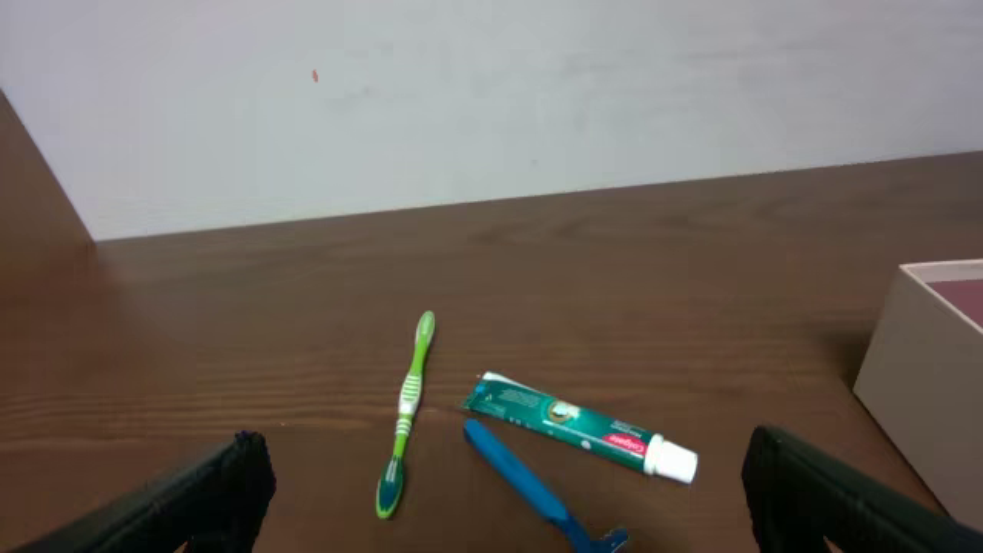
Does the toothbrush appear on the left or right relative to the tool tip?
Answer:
Left
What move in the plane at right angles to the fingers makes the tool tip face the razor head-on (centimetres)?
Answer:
1.9 cm to the right and 13.7 cm down
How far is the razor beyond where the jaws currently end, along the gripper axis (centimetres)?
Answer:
11.0 cm
